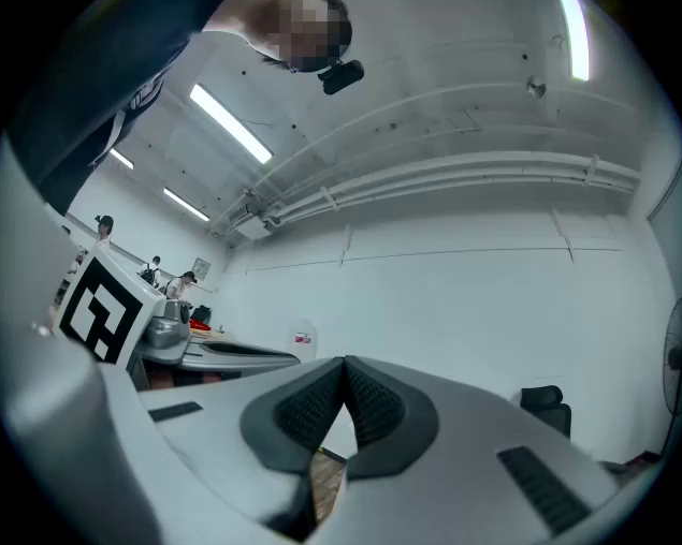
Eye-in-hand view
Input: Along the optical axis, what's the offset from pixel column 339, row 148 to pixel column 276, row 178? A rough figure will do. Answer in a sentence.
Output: It's 55 cm farther away.
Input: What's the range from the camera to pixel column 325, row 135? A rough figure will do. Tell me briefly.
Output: Roughly 144 cm from the viewpoint.
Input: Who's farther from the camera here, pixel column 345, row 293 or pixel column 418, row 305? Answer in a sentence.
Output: Pixel column 345, row 293 is more distant.
